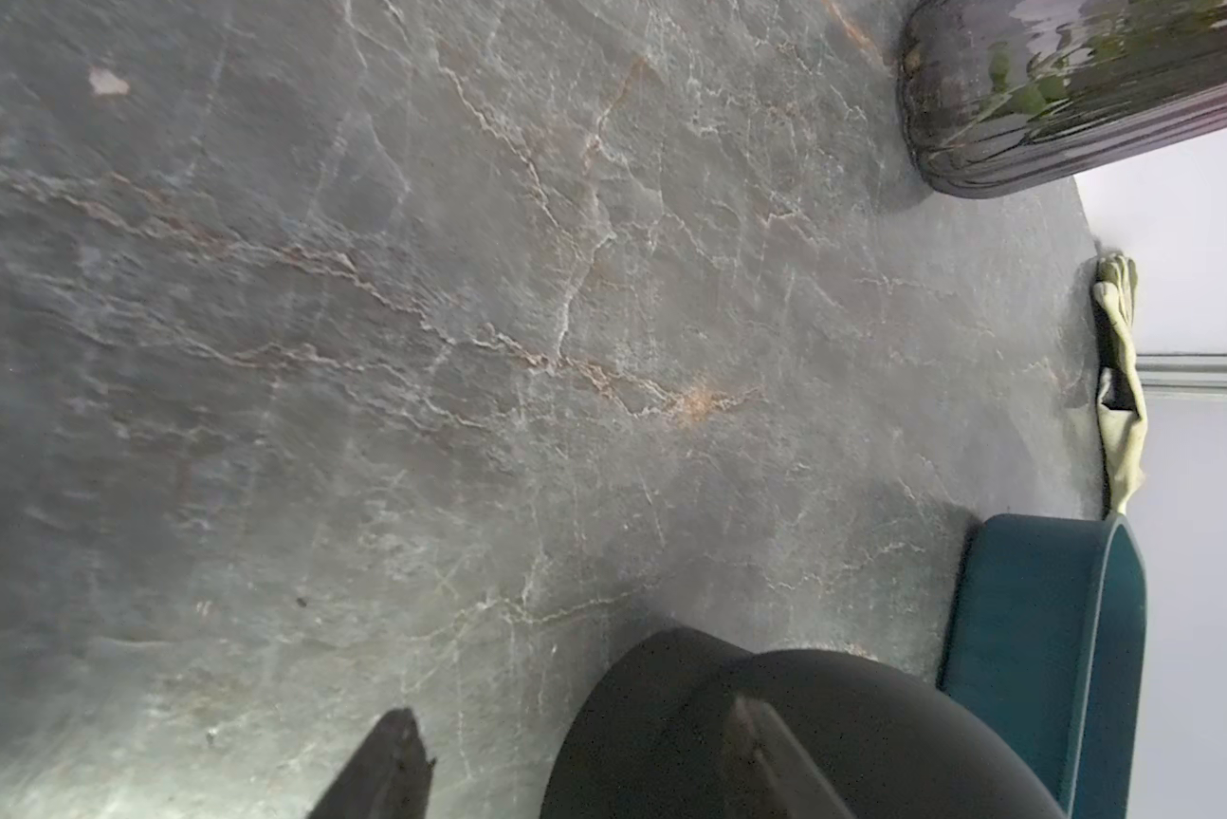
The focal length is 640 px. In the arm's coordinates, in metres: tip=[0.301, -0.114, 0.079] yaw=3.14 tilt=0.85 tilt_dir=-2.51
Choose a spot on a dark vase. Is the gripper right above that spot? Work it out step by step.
Dark vase: pixel (1108, 41)
Where the gripper would land: (370, 623)
Offset right in the image ≈ 0.272 m
Offset up in the image ≈ 0.175 m
Image right, in the arm's axes = (cos(yaw), sin(yaw)) = (cos(3.14), sin(3.14)) = (-1.000, 0.002)
Image up, in the arm's axes = (-sin(yaw), cos(yaw)) = (-0.002, -1.000)
Move = offset right * image right + offset up * image up = 0.272 * (-1.000, 0.002) + 0.175 * (-0.002, -1.000) = (-0.272, -0.174) m
Target = tip + move = (0.301, -0.114) + (-0.272, -0.174) = (0.029, -0.288) m
Distance to move = sqrt((-0.272)^2 + (-0.174)^2) = 0.323 m
Lined up (within 0.02 m)? 0.323 >= 0.02, so no
